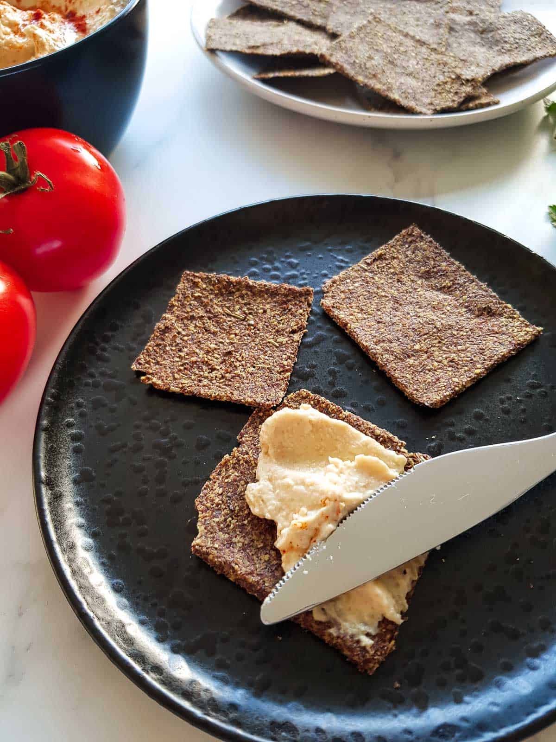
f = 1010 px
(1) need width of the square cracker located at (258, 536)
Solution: 7.1 cm
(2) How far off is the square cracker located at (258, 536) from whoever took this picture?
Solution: 28.7 cm
